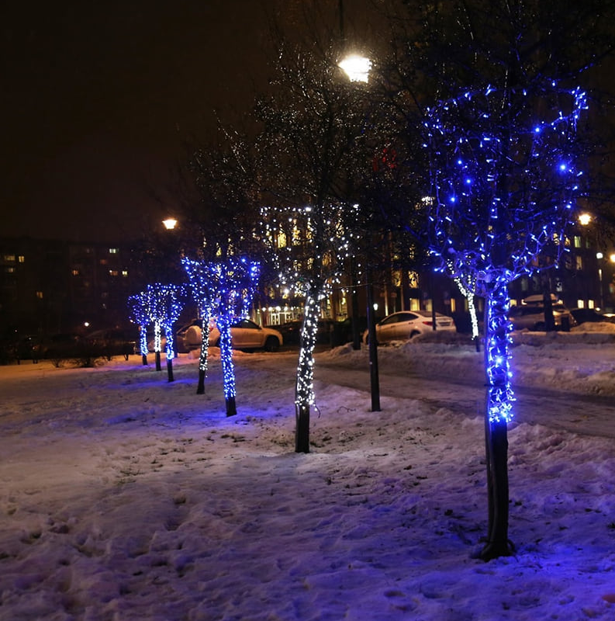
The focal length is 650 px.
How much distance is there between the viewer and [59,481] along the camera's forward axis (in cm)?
806

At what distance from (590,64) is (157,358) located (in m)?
19.6

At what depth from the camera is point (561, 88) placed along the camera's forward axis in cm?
566

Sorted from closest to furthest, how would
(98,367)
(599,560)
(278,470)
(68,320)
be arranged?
1. (599,560)
2. (278,470)
3. (98,367)
4. (68,320)

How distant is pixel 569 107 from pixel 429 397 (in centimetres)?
817

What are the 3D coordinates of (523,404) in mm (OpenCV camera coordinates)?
(3971, 1729, 11951)

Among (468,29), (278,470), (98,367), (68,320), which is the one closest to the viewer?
(468,29)

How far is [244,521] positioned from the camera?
21.0ft

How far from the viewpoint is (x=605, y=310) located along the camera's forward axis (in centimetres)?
6653

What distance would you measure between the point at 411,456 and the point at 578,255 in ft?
27.1

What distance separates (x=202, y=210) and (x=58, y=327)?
205ft

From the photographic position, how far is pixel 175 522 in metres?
6.40

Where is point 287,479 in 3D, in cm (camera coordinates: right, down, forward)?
(-25, 206, 799)

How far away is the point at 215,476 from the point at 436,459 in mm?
2842

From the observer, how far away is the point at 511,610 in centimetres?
401

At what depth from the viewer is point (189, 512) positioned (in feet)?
21.8

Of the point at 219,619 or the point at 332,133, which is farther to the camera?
the point at 332,133

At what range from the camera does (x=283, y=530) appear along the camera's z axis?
20.0 ft

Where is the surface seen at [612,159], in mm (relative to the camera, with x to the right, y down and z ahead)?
(3436, -1700, 7351)

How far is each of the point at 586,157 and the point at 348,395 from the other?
29.6 ft

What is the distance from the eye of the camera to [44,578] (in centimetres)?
486

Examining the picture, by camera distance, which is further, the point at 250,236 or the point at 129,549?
the point at 250,236
